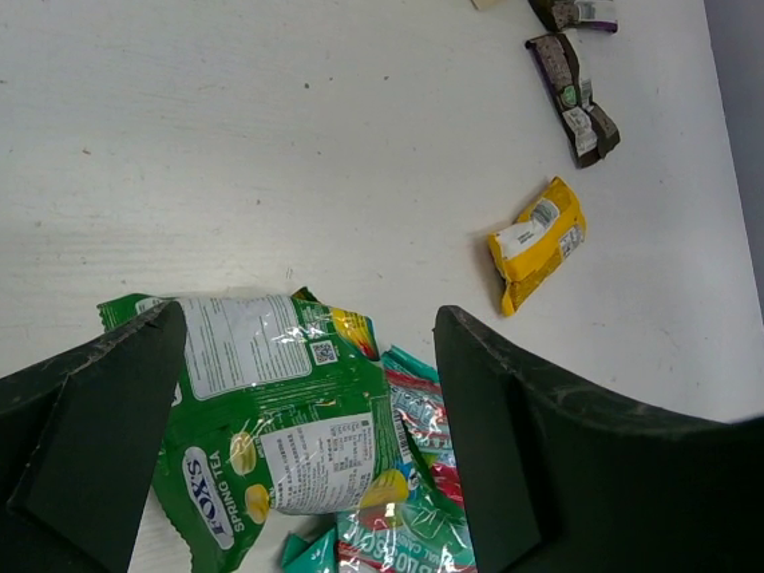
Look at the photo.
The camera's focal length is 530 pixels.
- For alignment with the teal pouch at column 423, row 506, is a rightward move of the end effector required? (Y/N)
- Y
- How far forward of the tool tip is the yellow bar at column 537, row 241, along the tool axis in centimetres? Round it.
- approx. 18cm
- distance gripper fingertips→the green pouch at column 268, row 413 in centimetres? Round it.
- approx. 10cm
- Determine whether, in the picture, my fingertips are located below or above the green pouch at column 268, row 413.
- above
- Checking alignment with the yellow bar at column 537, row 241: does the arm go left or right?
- right
